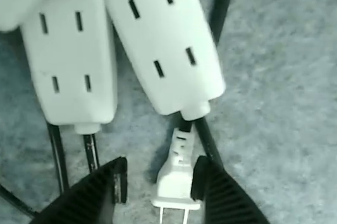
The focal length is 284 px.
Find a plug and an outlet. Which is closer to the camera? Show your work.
Plug: at (177, 182), depth ≈ 13.4 cm
Outlet: at (164, 37), depth ≈ 9.6 cm
Compare the depths: 9.6 < 13.4
Answer: outlet
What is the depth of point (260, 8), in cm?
11.2
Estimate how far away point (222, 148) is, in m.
0.136
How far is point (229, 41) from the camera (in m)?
0.117
